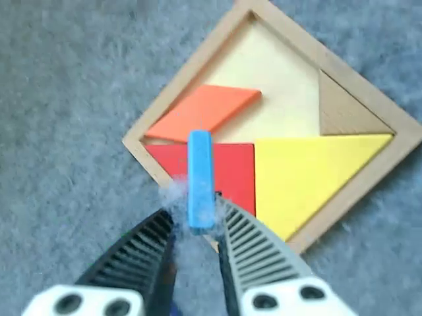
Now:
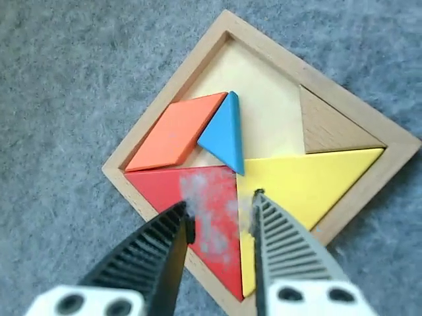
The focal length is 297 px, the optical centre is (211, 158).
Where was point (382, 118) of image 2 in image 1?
[393, 107]
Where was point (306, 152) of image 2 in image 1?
[321, 134]
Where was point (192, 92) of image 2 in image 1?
[213, 71]
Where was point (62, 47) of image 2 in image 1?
[77, 13]
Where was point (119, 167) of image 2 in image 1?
[140, 140]
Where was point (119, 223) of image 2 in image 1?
[138, 194]
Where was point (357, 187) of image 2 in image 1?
[366, 169]
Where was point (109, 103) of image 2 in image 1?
[127, 74]
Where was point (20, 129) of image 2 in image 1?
[34, 96]
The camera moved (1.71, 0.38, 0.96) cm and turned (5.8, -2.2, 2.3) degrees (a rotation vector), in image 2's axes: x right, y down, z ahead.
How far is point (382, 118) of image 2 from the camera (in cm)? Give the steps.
Match in image 1: (393, 107)
Lens distortion: small
Corrected for the turn = (393, 107) rotated by (-5.8, 2.2, -2.3) degrees = (405, 129)
Shift in x = 405 − 382 = 23 px
Pixels from centre = 405 − 211 = 194 px
Depth = (focal length × move right − pixels from centre × move ahead) / shift = (297 × 1.71 − 194 × 0.96) / 23 = (507.87 − 186.24) / 23 = 321.63 / 23 = 14.0 cm
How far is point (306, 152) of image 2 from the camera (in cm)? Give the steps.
Match in image 1: (321, 134)
Lens distortion: small
Corrected for the turn = (321, 134) rotated by (-5.8, 2.2, -2.3) degrees = (333, 159)
Shift in x = 333 − 306 = 27 px
Pixels from centre = 333 − 211 = 122 px
Depth = (focal length × move right − pixels from centre × move ahead) / shift = (297 × 1.71 − 122 × 0.96) / 27 = (507.87 − 117.12) / 27 = 390.75 / 27 = 14.5 cm
